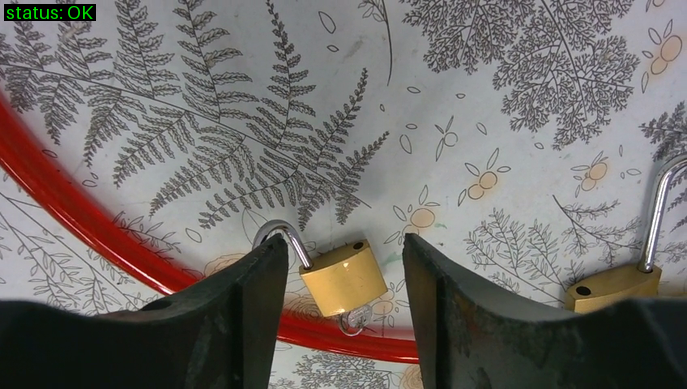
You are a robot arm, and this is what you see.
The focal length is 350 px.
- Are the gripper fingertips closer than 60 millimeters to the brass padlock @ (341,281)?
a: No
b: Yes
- b
